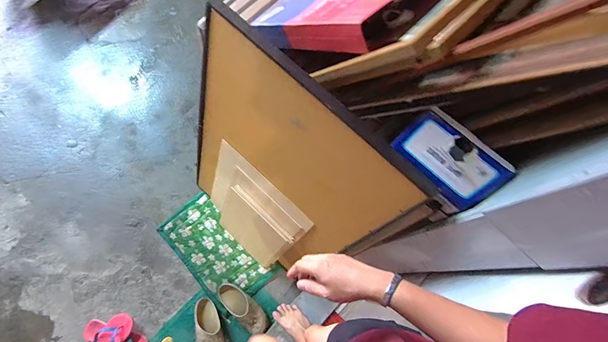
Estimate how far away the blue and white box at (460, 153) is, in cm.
60.5
